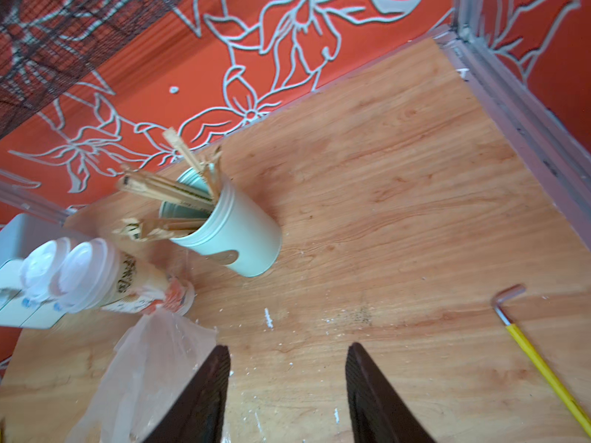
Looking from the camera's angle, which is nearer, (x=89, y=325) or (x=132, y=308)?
(x=132, y=308)

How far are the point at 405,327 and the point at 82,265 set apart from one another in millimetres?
402

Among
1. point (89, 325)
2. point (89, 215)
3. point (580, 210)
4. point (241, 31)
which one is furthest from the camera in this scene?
point (89, 215)

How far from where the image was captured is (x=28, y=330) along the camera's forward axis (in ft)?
2.037

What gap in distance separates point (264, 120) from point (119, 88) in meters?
0.316

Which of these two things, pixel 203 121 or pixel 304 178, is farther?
pixel 203 121

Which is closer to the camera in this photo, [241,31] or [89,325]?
[241,31]

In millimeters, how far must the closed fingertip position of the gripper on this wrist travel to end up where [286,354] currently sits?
272

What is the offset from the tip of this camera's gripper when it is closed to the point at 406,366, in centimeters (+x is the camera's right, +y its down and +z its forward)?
(12.6, 10.2, 18.8)

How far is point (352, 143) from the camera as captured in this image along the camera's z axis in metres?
0.441

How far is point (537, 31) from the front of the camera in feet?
1.157

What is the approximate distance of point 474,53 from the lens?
0.452 metres

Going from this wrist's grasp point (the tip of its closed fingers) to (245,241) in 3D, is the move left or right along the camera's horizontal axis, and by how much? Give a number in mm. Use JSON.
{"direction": "left", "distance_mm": 67}

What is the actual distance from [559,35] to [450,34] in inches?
7.26

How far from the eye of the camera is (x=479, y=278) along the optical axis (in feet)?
0.949

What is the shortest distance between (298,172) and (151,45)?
365mm

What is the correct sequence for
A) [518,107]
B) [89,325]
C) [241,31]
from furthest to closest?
[89,325] → [241,31] → [518,107]

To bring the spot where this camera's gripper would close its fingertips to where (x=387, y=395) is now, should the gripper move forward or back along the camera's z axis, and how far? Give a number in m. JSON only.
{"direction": "back", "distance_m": 0.026}

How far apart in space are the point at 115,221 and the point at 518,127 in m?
0.879

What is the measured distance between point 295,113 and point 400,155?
250 mm

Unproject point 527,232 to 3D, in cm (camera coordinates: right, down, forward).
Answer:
(26.2, 1.2, 28.9)

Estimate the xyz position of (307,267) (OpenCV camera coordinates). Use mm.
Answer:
(17, 65, 380)

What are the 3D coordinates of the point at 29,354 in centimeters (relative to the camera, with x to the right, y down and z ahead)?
(-63.5, 29.5, 57.8)

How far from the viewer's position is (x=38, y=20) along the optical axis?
405 millimetres

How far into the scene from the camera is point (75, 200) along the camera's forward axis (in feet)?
2.578

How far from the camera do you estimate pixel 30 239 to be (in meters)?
0.500

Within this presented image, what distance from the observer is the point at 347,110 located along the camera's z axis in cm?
47.6
